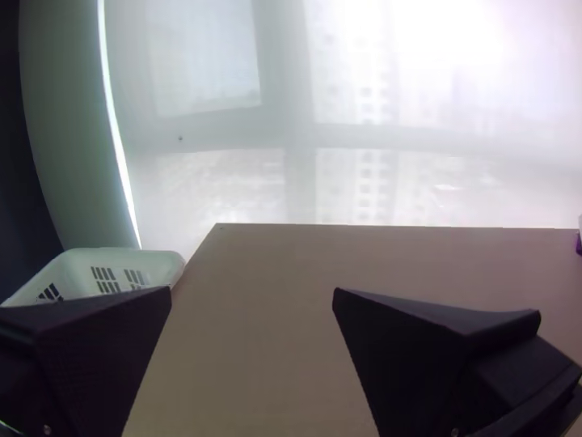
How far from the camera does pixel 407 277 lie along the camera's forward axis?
0.434 meters

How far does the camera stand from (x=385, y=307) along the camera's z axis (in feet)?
0.245

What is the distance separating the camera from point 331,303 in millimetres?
393

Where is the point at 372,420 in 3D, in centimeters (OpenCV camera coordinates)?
(9.2, 20.3, 22.2)

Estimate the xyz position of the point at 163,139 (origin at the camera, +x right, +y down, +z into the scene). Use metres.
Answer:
(-0.363, -0.233, 0.726)

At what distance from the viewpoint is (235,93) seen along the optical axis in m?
0.654

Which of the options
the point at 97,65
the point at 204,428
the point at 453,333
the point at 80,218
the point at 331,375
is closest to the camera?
the point at 453,333

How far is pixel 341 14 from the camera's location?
0.545 metres

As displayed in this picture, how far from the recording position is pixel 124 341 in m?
0.064

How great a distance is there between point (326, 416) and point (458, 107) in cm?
74.5

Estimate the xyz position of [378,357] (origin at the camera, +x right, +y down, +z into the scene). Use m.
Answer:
(0.028, 0.042, 0.075)

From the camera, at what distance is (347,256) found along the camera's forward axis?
0.501 meters

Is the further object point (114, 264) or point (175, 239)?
point (175, 239)

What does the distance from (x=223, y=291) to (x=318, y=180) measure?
1.376ft

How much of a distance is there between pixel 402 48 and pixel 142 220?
955 millimetres

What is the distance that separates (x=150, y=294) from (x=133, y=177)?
861mm

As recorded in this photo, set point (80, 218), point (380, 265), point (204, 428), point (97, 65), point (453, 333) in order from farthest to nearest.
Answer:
point (80, 218), point (97, 65), point (380, 265), point (204, 428), point (453, 333)

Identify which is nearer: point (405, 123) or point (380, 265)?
point (380, 265)

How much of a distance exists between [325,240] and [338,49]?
456 millimetres

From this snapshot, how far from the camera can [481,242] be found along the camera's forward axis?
516 mm

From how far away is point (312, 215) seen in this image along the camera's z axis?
774mm

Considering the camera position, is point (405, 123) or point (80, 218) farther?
point (80, 218)

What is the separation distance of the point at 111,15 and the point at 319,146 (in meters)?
0.771
